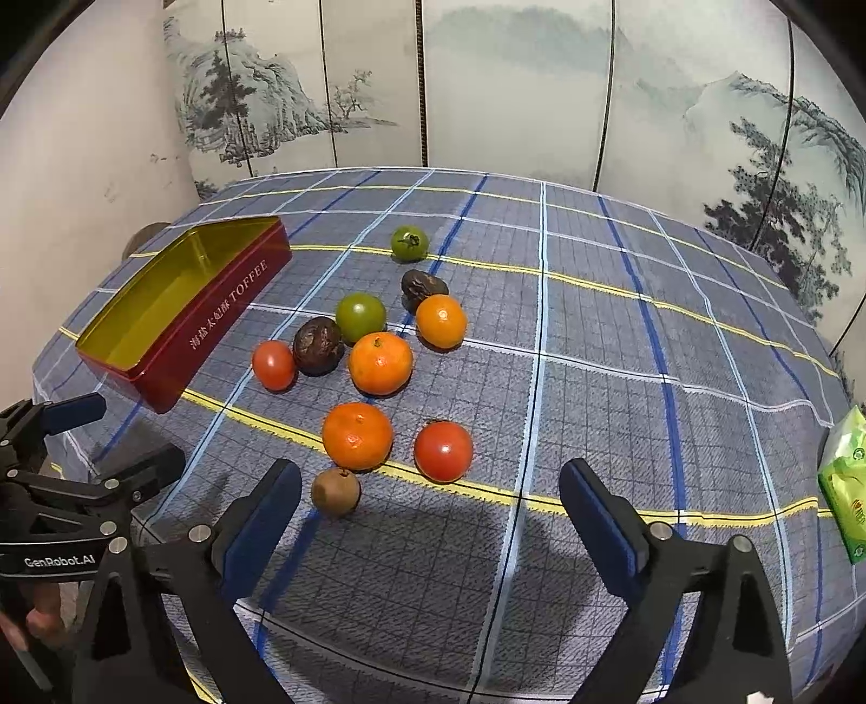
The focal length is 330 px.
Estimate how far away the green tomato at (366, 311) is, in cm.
23.6
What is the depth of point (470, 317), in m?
0.264
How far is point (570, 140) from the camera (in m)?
0.672
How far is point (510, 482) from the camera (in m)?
0.173
